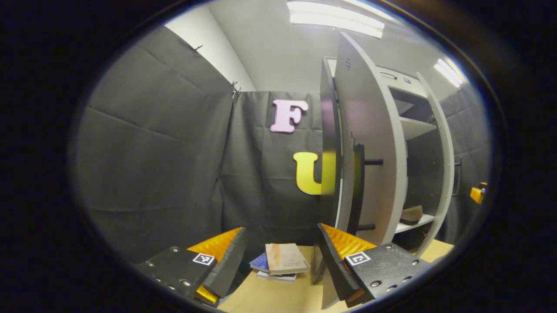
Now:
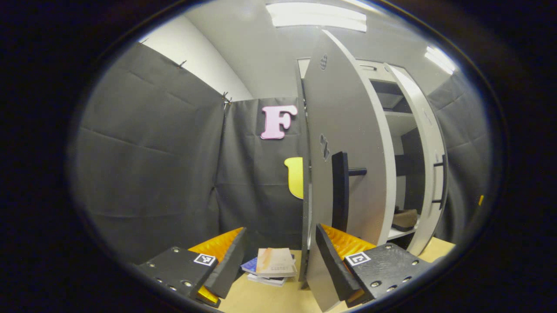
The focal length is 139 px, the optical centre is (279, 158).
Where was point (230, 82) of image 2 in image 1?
[238, 72]
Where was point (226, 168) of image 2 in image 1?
[232, 159]
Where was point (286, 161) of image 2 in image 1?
[295, 156]
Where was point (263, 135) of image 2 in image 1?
[272, 128]
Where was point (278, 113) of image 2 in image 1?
[289, 107]
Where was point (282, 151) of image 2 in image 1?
[291, 145]
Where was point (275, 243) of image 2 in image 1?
[280, 239]
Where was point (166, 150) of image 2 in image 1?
[172, 135]
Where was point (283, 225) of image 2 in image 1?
[288, 220]
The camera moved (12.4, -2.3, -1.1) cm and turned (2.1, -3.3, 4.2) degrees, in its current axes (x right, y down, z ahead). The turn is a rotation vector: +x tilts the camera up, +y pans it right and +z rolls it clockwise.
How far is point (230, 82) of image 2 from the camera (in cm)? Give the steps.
In image 1: (238, 72)
Lens distortion: too large to triangulate
Estimated depth ≈ 194.2 cm
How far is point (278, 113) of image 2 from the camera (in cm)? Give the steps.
In image 1: (289, 107)
Lens distortion: too large to triangulate
Estimated depth ≈ 115.7 cm
